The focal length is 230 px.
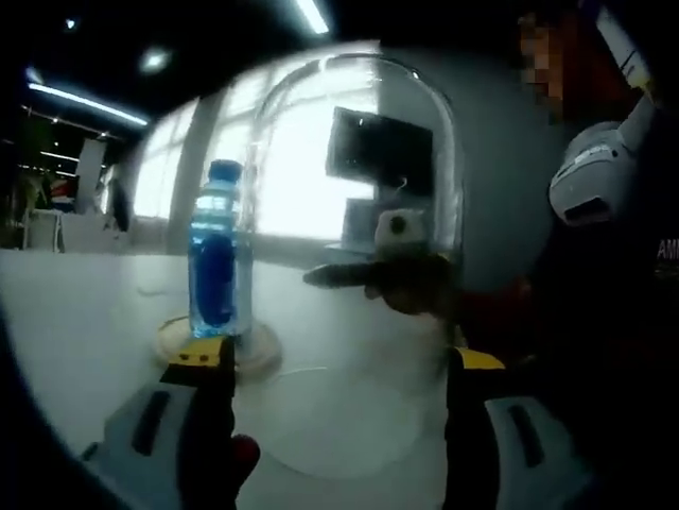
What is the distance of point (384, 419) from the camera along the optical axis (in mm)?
147

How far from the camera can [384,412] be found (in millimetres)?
156

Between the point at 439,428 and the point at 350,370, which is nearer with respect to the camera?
the point at 439,428

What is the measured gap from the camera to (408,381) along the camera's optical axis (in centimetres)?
20.6

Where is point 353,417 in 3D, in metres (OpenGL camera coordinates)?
(0.007, -0.142, -0.149)

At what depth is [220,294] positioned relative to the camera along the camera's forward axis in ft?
0.696

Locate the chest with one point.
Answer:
(617,257)

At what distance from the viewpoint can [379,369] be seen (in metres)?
0.236

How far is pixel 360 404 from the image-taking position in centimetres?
16.8

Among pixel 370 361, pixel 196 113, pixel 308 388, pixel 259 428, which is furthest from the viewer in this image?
pixel 196 113

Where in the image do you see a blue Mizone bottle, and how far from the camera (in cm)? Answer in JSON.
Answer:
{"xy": [218, 260], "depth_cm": 20.7}

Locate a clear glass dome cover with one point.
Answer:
(355, 192)

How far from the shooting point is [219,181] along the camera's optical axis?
0.689 ft

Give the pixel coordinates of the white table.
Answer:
(74, 319)

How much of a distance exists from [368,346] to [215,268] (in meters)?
0.227

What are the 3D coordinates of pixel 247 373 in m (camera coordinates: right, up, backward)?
(-0.096, -0.123, -0.180)

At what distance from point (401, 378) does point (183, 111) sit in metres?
3.881

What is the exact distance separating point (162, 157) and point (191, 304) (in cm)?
358.5

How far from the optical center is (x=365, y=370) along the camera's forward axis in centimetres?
23.2

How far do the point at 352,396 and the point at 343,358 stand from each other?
0.265 ft
